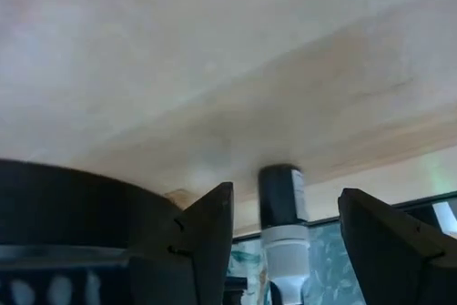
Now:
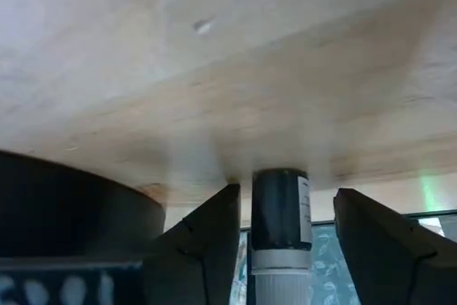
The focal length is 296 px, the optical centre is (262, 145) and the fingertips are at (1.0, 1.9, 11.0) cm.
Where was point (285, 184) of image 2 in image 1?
[282, 177]
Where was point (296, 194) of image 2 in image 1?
[291, 184]
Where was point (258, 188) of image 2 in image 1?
[263, 182]
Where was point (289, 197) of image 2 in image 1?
[285, 186]
